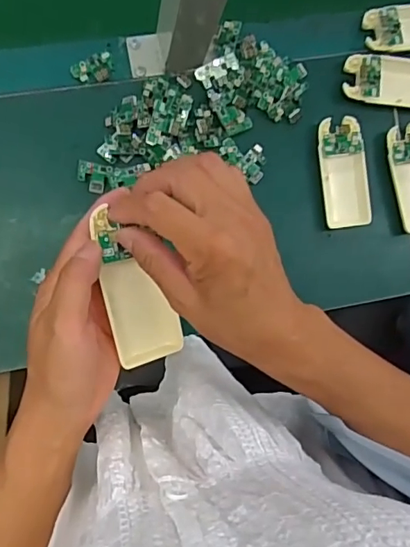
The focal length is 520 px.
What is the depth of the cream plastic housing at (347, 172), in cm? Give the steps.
Edge pixels: (330, 117), (342, 228)
Physical size ≈ 11.1 cm
Size in the image = √((342 − 330)² + (228 − 117)²) = 112 px
Distance = focal length × physical size / size in the image = 520 × 11.1 / 112 = 51.5 cm
